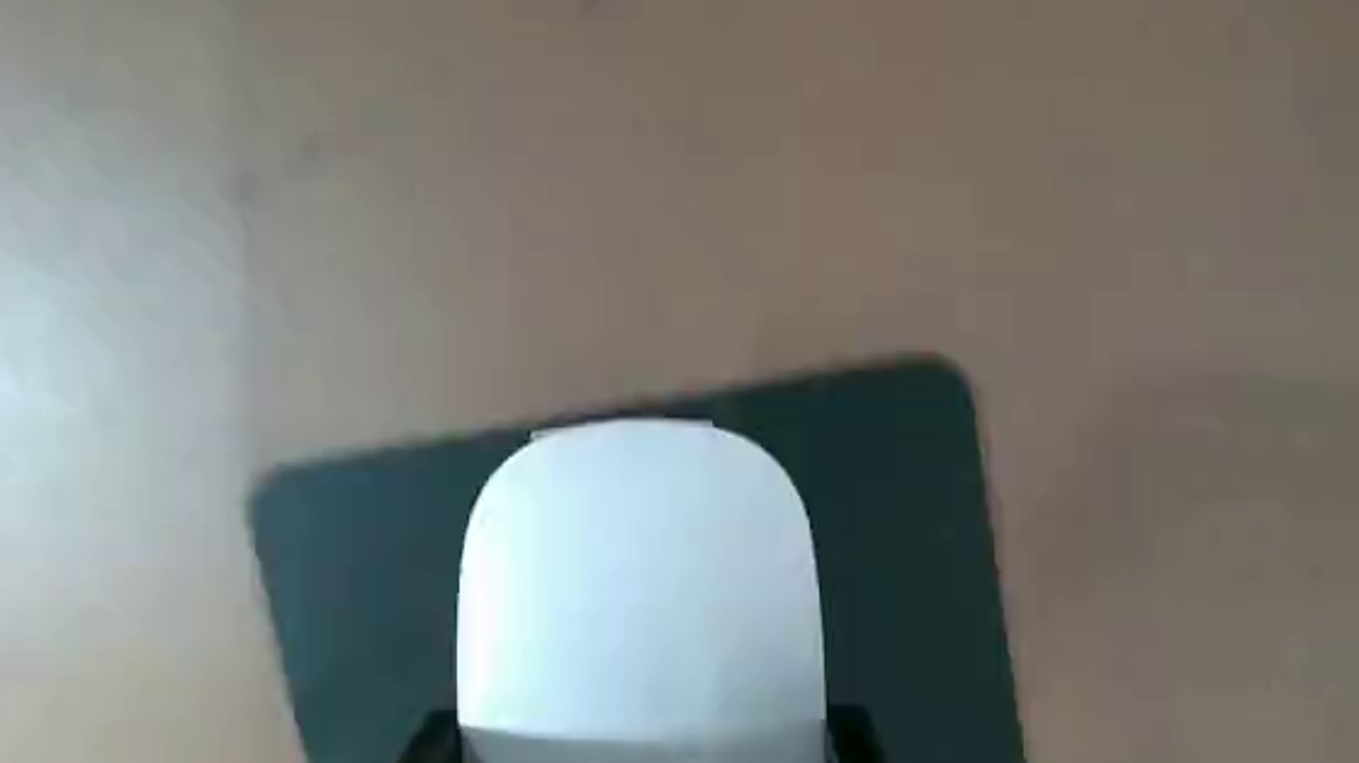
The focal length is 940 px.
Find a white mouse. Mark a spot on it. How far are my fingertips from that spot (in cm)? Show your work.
Where the fingertips would meet: pixel (654, 742), depth ≈ 15.6 cm
White mouse: pixel (640, 603), depth ≈ 14.9 cm
Forward = object depth - fingertip depth = 14.9 - 15.6 = -0.7 cm
Right of the fingertips ≈ -0.2 cm
Down from the fingertips ≈ -2.4 cm
Straight-line distance = √(forward² + right² + down²) = √((-0.7)² + (-0.2)² + (-2.4)²) = 2.5 cm
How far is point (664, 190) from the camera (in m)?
0.197
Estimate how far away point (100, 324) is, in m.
0.212
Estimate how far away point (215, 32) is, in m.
0.202
